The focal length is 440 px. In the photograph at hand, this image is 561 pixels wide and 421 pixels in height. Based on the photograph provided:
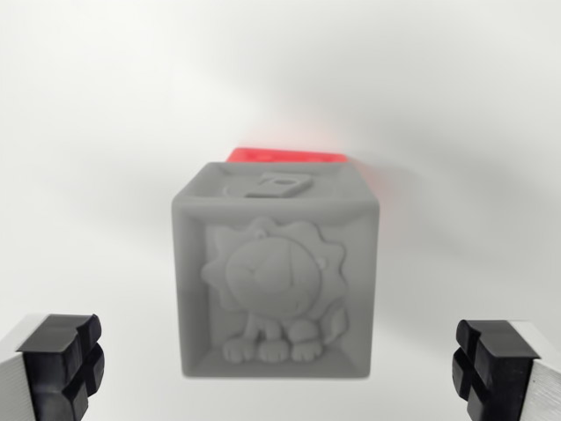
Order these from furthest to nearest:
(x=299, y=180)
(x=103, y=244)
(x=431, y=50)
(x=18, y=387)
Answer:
(x=103, y=244)
(x=431, y=50)
(x=299, y=180)
(x=18, y=387)

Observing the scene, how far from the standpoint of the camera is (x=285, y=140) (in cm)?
21.4

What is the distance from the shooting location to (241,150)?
0.694 ft

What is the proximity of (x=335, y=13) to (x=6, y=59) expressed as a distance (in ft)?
0.494

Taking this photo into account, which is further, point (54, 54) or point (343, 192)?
point (54, 54)

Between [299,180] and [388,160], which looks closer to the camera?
[299,180]

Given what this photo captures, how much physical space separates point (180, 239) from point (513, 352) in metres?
0.083

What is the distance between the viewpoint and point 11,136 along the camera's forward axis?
21.7cm

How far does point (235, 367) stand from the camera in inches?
5.03

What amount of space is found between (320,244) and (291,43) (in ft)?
0.389

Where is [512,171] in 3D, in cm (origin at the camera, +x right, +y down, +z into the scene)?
(11.2, -1.9, 21.6)

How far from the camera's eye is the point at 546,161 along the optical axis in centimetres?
21.4

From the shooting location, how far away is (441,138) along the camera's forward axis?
0.212 meters

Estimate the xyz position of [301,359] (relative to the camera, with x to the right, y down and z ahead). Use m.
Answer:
(0.006, 0.042, 0.127)

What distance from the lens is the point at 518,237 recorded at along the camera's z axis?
0.225 m

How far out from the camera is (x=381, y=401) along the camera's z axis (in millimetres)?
254

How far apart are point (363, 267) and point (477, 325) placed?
0.031 meters

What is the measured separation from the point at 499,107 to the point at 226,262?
15.8cm

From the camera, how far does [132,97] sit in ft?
0.691

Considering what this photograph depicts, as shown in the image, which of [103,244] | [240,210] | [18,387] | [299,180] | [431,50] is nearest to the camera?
[18,387]

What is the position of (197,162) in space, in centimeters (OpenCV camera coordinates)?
(-4.0, -2.3, 21.8)

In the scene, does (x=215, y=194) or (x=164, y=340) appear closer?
(x=215, y=194)

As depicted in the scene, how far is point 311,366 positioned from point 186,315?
3.8cm
